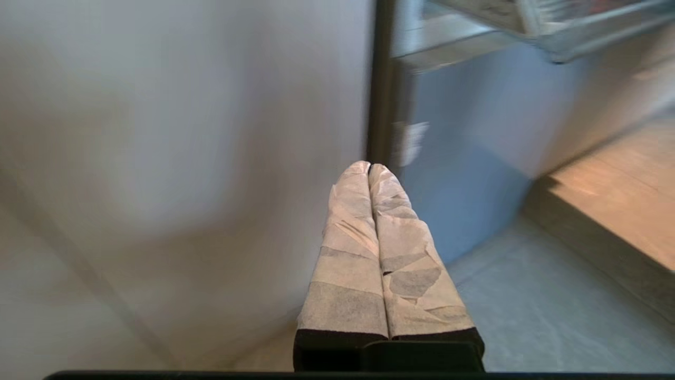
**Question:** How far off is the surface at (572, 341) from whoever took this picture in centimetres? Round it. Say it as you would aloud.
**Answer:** One hundred two centimetres

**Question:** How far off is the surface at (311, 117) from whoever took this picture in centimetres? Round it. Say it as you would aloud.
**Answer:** Sixty centimetres

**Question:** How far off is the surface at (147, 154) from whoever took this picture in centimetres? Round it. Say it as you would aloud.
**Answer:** Forty-nine centimetres

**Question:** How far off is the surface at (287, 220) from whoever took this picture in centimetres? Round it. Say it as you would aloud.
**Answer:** Seventy-four centimetres

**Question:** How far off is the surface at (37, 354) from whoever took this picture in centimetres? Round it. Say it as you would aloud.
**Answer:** Sixty-two centimetres

